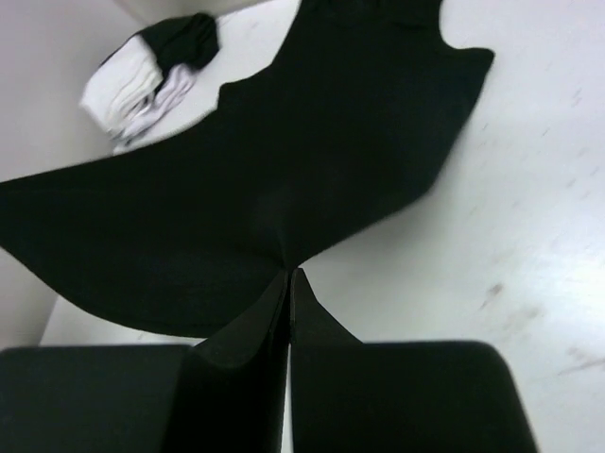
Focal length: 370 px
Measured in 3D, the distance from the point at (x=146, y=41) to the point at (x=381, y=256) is 606 millimeters.
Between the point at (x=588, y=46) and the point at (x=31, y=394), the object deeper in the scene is the point at (x=588, y=46).
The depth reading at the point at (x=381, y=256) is 382 millimeters.
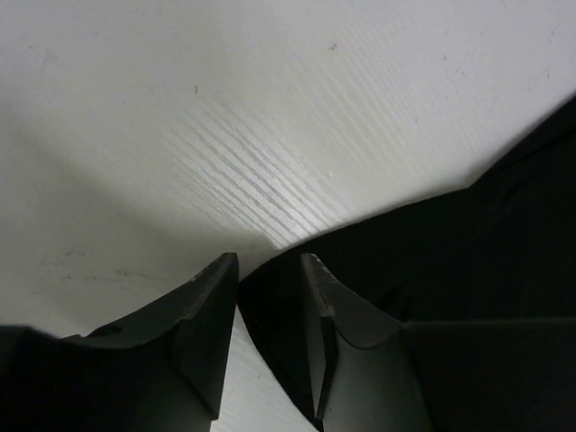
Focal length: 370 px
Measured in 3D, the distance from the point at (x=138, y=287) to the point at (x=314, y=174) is 85 millimeters.
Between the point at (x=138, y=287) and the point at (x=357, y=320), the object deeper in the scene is the point at (x=138, y=287).
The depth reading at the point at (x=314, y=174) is 164 millimeters.
